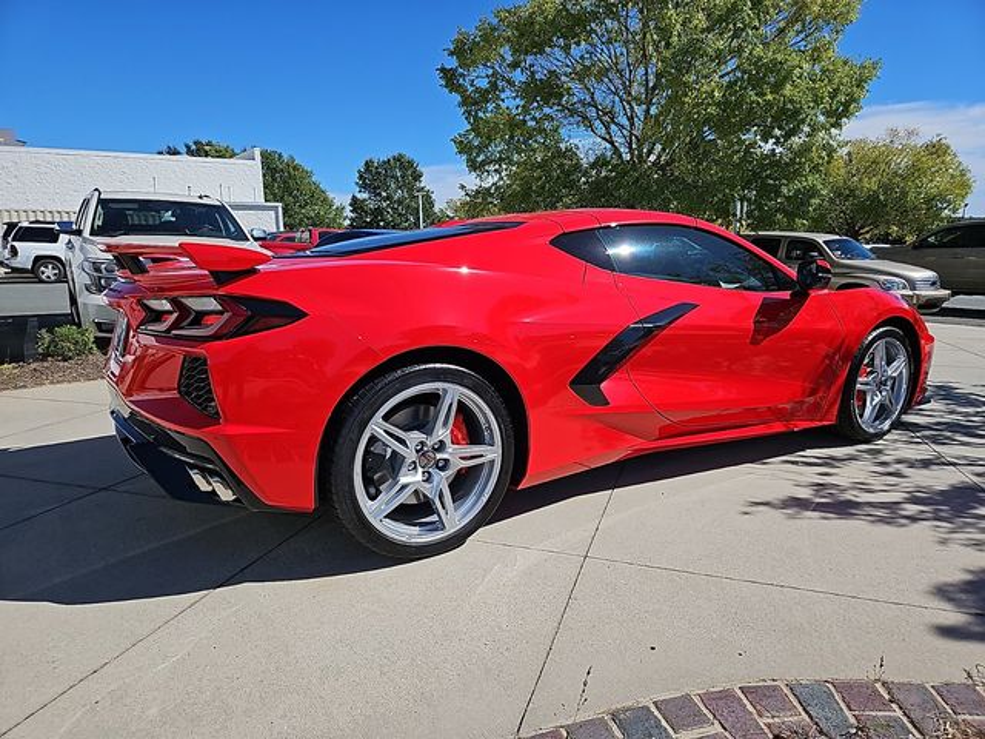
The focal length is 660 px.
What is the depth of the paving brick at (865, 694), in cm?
196.9
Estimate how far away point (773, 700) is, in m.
1.958
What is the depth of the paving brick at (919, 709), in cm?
193.4
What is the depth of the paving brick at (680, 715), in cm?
191.3
